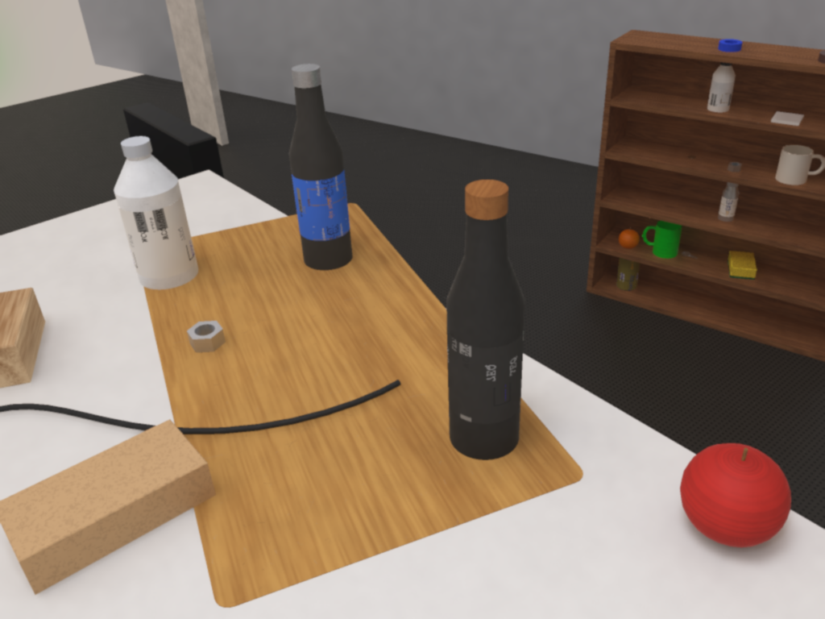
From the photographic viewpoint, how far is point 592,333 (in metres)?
2.336

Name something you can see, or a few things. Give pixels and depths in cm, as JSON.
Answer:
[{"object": "bottle", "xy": [318, 177], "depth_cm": 84.3}]

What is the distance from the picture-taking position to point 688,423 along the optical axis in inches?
77.94

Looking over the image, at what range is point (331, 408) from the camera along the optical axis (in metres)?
0.686

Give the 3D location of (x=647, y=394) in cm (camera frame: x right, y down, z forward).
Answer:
(64.4, 23.3, 208.3)

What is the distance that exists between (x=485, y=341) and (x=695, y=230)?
2011 mm

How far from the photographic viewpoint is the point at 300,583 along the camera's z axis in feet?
1.767

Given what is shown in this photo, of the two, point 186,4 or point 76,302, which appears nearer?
point 76,302

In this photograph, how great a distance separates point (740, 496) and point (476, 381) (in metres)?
0.200

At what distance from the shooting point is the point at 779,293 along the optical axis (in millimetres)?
2155

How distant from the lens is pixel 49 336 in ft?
2.676

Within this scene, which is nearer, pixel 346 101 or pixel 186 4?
pixel 186 4

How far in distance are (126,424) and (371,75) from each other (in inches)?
137.06

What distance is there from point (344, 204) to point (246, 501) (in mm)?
393

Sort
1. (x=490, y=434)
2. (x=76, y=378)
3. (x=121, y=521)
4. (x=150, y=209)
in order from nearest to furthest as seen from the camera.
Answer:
1. (x=121, y=521)
2. (x=490, y=434)
3. (x=76, y=378)
4. (x=150, y=209)

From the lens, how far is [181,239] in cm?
87.2

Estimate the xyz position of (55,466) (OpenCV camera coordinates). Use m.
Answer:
(-0.305, 0.134, 0.649)

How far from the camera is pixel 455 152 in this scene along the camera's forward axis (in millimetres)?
3616
